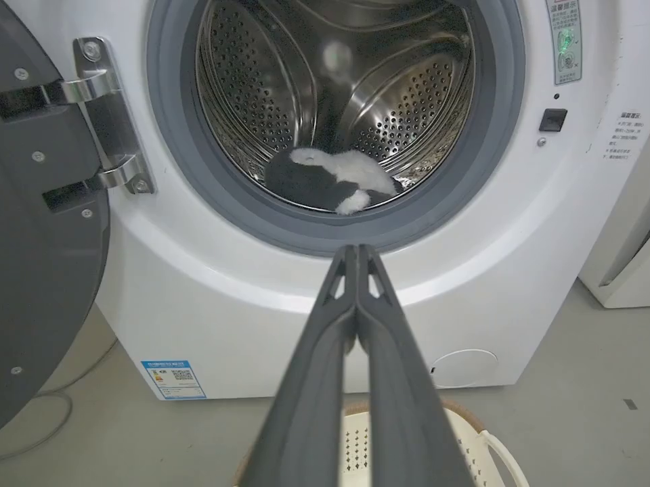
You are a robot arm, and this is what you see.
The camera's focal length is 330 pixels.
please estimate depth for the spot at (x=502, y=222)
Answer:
37.3 centimeters.
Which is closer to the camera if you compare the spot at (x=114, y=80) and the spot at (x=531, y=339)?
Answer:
The spot at (x=114, y=80).
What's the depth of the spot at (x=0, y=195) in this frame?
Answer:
25.9 centimeters.
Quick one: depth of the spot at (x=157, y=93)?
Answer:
30.5 centimeters.
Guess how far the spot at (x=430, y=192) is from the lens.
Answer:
39.7 centimeters.
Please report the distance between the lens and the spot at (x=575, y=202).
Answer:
32.9 centimeters.
